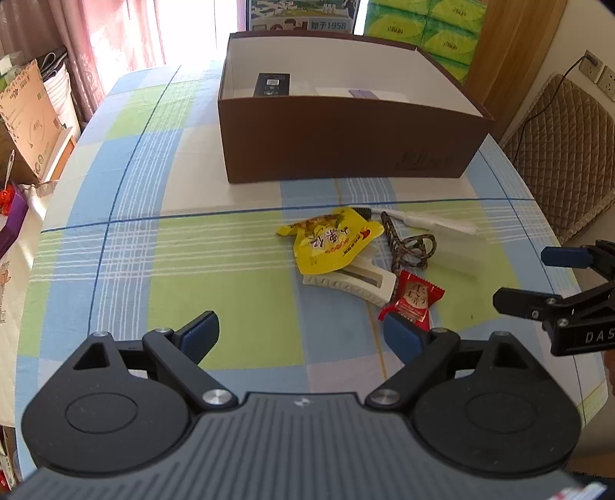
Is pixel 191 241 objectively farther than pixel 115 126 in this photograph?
No

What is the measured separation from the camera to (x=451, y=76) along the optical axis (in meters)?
0.348

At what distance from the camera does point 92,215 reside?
0.297 meters

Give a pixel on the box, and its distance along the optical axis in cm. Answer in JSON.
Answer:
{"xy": [346, 142], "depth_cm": 30.5}

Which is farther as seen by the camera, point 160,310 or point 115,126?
point 115,126

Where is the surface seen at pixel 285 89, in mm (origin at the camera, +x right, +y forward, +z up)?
(-21, 322, 195)

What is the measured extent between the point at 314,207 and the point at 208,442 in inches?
11.85

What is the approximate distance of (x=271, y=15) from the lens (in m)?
0.381

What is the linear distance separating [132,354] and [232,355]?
165 millimetres

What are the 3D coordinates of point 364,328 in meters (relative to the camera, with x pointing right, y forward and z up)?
(0.059, 0.259, -0.079)

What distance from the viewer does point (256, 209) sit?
0.323 metres

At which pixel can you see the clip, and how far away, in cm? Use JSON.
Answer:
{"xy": [354, 283], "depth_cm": 25.6}

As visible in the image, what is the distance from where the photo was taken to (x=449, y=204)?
357 mm

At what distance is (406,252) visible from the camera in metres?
0.303

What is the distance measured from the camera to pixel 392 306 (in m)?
0.247

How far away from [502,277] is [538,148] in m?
0.710

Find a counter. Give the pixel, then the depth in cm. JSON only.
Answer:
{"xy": [154, 250], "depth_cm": 28.4}

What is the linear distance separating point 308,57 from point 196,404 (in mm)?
512

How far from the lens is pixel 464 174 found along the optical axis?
39.5 centimetres

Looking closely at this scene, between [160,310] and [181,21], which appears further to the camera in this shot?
[181,21]
